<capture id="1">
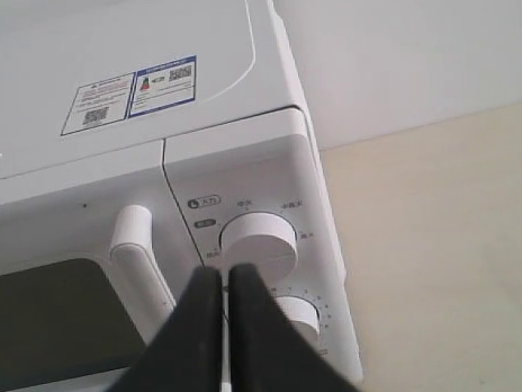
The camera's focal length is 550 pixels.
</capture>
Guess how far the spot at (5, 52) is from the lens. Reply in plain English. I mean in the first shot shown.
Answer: Estimated at 50.0 cm.
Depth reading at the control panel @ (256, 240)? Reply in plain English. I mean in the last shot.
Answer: 31.7 cm or so.
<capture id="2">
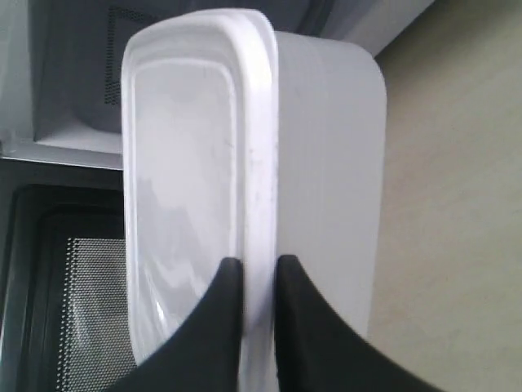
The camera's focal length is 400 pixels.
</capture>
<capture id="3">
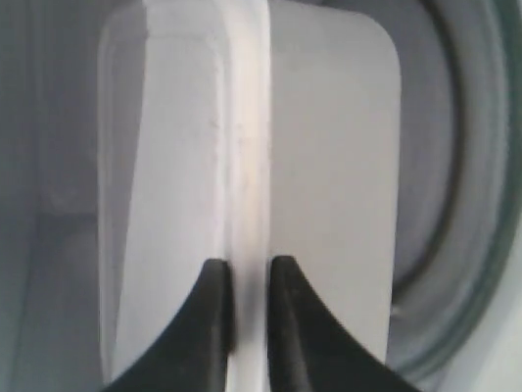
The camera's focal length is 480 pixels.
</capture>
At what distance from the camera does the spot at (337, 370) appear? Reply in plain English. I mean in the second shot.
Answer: Roughly 6.4 cm from the viewpoint.
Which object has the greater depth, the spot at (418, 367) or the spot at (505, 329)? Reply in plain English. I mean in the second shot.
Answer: The spot at (418, 367) is further.
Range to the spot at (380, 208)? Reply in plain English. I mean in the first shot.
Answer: Its depth is about 60.8 cm.
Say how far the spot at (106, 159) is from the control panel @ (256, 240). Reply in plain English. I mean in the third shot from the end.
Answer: Best guess: 10.0 cm.
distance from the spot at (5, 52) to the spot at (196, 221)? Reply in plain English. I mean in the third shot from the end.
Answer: It's about 30.6 cm.
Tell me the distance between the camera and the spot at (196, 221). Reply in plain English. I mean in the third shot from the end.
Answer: 32.4 cm, roughly.
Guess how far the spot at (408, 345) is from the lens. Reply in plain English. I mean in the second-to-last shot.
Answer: The depth is 25.4 cm.
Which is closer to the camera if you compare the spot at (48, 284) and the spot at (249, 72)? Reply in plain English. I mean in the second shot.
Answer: The spot at (249, 72) is closer to the camera.
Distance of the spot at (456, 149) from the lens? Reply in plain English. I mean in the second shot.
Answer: The depth is 23.9 cm.
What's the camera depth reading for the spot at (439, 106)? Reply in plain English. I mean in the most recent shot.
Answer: Somewhere near 19.2 cm.
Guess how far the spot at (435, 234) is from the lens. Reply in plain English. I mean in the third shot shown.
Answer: It's 19.8 cm away.
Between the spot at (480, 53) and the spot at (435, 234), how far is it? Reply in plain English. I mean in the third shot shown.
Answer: approx 7.1 cm
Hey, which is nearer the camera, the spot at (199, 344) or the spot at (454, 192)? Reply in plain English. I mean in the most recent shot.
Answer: The spot at (199, 344).
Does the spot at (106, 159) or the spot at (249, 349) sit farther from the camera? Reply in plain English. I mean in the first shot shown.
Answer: Looks like the spot at (106, 159).
